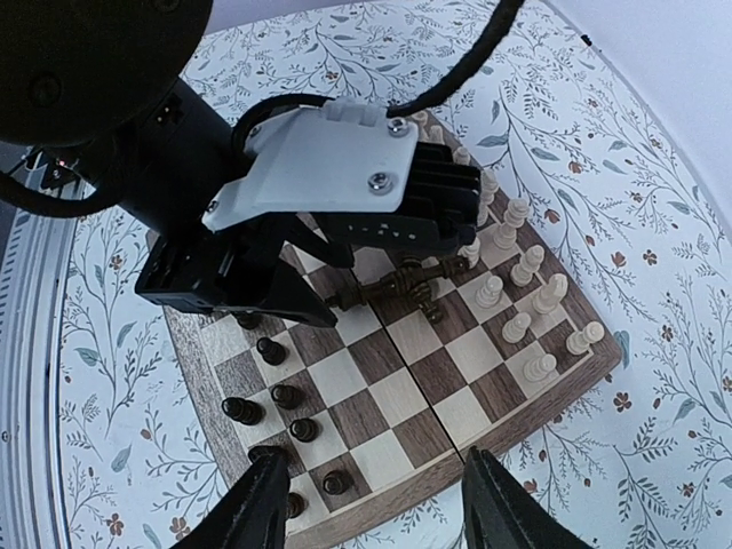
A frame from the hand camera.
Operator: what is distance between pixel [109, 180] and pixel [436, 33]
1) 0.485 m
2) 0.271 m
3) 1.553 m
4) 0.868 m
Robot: 1
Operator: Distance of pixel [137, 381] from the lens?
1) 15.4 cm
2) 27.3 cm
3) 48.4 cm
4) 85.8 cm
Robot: 2
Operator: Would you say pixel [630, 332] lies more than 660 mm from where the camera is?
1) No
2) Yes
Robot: 1
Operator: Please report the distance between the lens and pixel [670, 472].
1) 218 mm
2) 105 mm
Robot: 1
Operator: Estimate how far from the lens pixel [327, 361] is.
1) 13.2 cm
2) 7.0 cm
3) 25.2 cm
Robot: 3
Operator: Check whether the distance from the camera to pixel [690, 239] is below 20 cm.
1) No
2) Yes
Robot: 1
